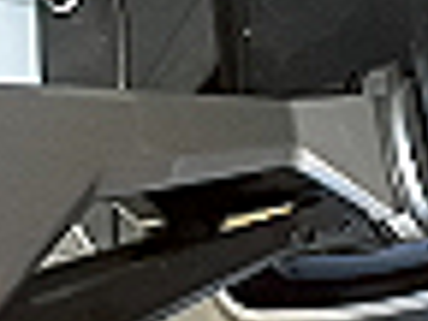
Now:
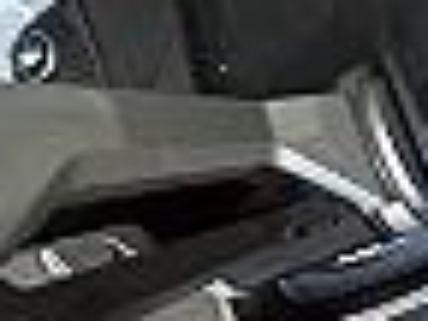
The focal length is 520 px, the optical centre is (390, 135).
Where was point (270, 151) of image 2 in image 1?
[292, 155]
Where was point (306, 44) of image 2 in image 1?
[336, 24]
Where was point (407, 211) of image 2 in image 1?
[413, 221]
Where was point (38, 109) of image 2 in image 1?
[73, 124]
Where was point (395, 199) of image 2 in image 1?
[403, 210]
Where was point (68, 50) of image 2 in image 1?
out of view
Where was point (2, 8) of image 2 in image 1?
out of view
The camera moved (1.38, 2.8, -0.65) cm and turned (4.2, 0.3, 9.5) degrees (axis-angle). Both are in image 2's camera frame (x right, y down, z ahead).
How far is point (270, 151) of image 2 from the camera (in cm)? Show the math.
In image 1: (292, 155)
Lens distortion: small
With the camera's turn undone = (292, 155) rotated by (-4.2, -0.3, -9.5) degrees = (296, 210)
Shift in y = 210 - 151 = 59 px
Pixels from centre = 210 - 135 = 75 px
Depth = (focal length · move down - pixels from centre · move ahead) / shift = (520 · 2.8 - 75 · (-0.65)) / 59 = (1456 - (-48.75)) / 59 = 1504.75 / 59 = 25.5 cm
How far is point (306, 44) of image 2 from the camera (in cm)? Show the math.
In image 1: (336, 24)
Lens distortion: small
With the camera's turn undone = (336, 24) rotated by (-4.2, -0.3, -9.5) degrees = (320, 74)
Shift in y = 74 - 44 = 30 px
Pixels from centre = 74 - 135 = -61 px
Depth = (focal length · move down - pixels from centre · move ahead) / shift = (520 · 2.8 - (-61) · (-0.65)) / 30 = (1456 - 39.65) / 30 = 1416.35 / 30 = 47.2 cm
